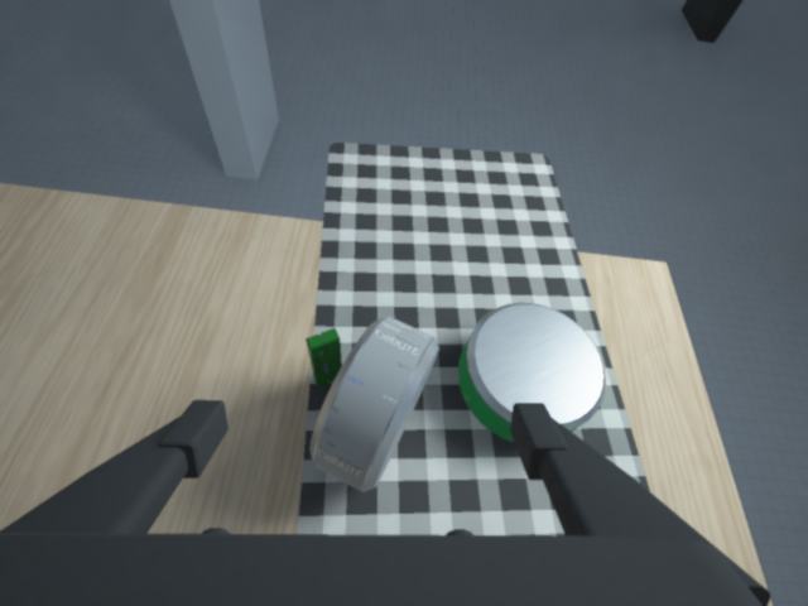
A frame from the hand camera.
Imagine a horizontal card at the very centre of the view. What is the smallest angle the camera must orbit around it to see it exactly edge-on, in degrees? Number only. 58
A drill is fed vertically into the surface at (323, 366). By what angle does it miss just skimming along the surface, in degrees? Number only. 0
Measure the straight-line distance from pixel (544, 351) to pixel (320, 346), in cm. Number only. 13
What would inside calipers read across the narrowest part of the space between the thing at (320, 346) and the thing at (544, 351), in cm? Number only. 7
